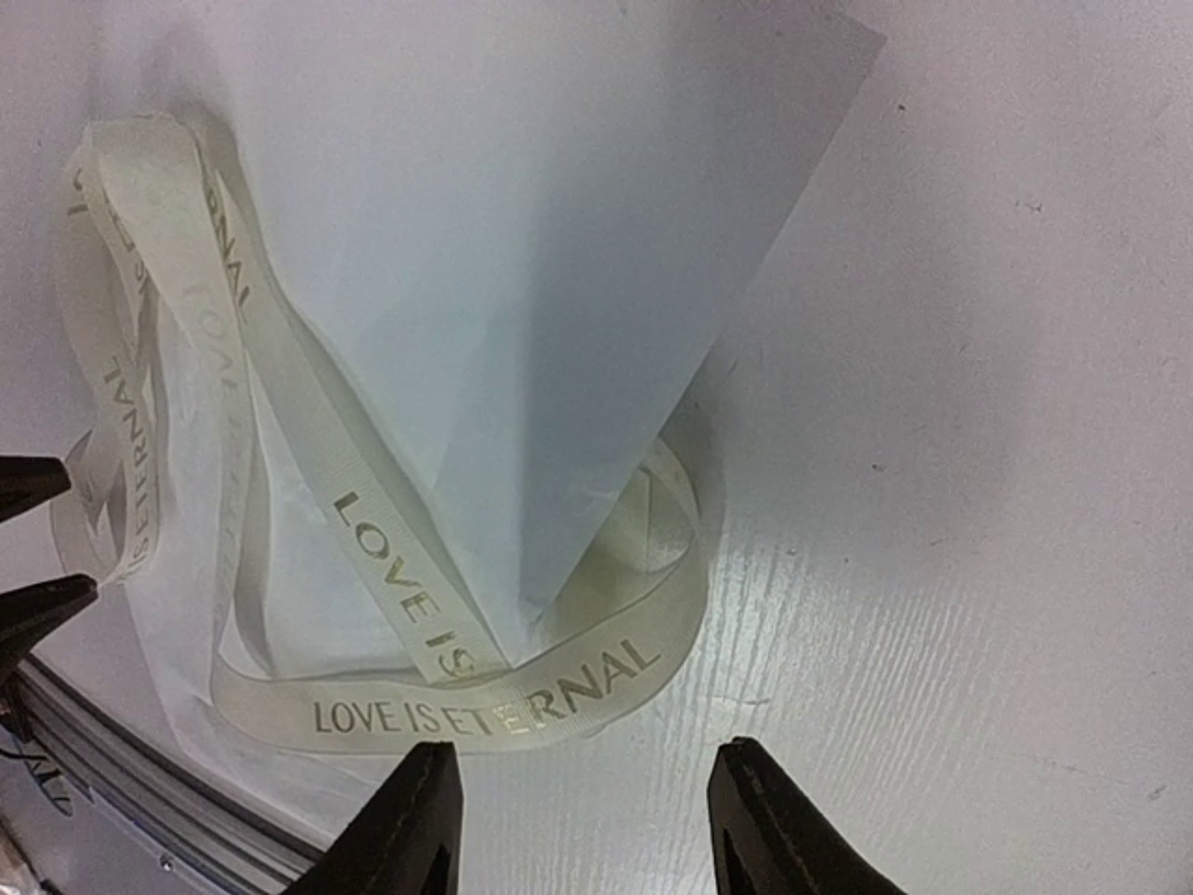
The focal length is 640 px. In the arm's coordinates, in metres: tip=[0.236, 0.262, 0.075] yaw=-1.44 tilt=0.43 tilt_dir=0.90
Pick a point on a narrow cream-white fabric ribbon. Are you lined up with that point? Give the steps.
Narrow cream-white fabric ribbon: pixel (155, 200)
Where the gripper would land: (666, 629)
Offset right in the picture ≈ -0.114 m
Offset up in the picture ≈ 0.106 m
Picture right, in the arm's axes = (cos(yaw), sin(yaw)) = (cos(-1.44), sin(-1.44)) = (0.130, -0.991)
Picture up, in the arm's axes = (-sin(yaw), cos(yaw)) = (0.991, 0.130)
Move = offset right * picture right + offset up * picture up = -0.114 * (0.130, -0.991) + 0.106 * (0.991, 0.130) = (0.090, 0.127) m
New position = tip + move = (0.236, 0.262) + (0.090, 0.127) = (0.326, 0.389) m
Length of the move = sqrt(0.090^2 + 0.127^2) = 0.156 m
Lined up (within 0.02 m)? 0.156 >= 0.02, so no
